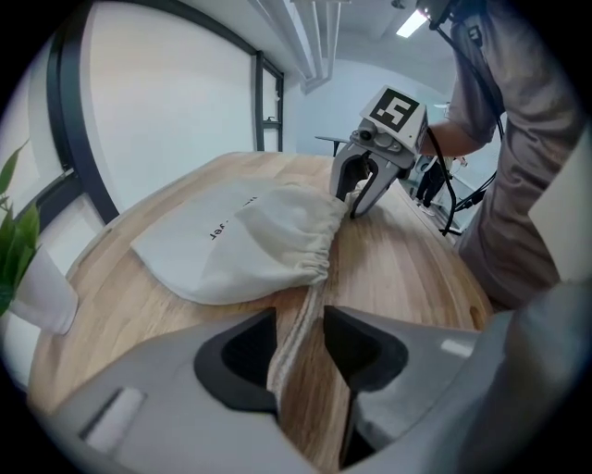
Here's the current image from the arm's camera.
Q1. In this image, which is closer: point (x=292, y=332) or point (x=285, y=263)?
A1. Point (x=292, y=332)

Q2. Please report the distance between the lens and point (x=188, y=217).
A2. About 6.5 inches

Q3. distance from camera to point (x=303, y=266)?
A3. About 4.8 inches

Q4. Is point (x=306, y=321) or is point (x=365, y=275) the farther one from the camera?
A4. Point (x=365, y=275)

